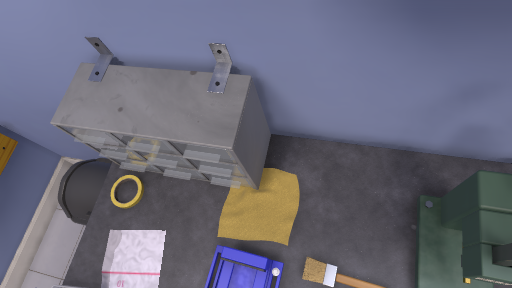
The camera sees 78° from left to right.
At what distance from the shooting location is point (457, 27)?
39.5 centimetres

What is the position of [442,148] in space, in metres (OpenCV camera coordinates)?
(0.403, 0.010, 0.689)

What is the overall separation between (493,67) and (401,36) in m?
0.141

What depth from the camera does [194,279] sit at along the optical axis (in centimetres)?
66.2

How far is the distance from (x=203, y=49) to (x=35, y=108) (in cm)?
80.3

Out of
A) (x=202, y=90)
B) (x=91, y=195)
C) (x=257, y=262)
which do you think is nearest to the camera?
(x=202, y=90)

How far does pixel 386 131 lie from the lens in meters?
0.674

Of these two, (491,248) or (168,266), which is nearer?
(491,248)

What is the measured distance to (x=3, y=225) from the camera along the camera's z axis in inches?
55.71

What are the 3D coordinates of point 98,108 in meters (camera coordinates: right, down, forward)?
(-0.288, -0.065, 0.582)

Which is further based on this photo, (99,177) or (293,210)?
(99,177)

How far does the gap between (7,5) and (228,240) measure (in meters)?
0.598

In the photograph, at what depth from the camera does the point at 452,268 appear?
564mm

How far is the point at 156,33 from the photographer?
53.8 centimetres

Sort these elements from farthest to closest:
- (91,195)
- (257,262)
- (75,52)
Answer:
(91,195) > (75,52) > (257,262)

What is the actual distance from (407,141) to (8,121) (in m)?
1.435

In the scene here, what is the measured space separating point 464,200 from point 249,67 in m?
0.413

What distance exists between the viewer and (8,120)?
1253 mm

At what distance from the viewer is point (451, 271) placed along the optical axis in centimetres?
56.3

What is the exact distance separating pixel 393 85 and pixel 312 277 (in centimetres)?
38.1

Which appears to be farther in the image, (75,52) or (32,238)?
(32,238)

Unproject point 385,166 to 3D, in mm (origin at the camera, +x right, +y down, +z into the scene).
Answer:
(278, 48, 684)

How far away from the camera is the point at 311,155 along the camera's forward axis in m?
0.725
